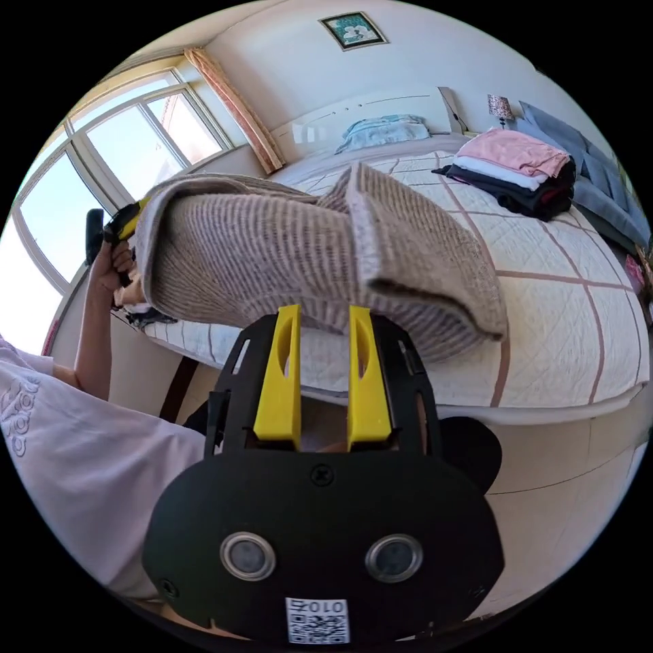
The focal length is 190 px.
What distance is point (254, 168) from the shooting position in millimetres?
1410

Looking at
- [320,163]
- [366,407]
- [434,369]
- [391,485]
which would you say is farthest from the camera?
[320,163]

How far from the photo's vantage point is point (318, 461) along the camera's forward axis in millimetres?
48

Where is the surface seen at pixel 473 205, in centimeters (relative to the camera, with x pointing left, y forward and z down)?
(-31.3, 27.5, -27.4)

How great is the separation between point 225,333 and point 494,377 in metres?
0.430

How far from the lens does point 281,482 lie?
0.140 ft

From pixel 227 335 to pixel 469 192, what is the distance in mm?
635

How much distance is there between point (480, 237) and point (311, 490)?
0.371 m

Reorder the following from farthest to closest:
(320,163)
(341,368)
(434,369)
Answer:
(320,163), (341,368), (434,369)

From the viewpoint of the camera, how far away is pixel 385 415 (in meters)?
0.065

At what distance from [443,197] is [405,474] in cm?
51.3

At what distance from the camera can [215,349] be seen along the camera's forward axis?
387 millimetres

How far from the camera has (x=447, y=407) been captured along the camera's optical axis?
0.202m

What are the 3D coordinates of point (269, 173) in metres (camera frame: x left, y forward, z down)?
(0.590, 1.519, -1.676)

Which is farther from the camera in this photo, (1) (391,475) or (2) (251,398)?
(2) (251,398)

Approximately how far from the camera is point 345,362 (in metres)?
0.234

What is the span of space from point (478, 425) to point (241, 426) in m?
0.273

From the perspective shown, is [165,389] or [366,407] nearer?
[366,407]

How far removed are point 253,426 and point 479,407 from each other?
250 millimetres

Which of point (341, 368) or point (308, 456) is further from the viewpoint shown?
point (341, 368)

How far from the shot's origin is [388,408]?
69 millimetres

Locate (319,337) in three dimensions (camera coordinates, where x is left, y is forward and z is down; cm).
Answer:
(0.9, 24.9, 0.4)

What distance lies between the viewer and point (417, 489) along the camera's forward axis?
0.040 meters
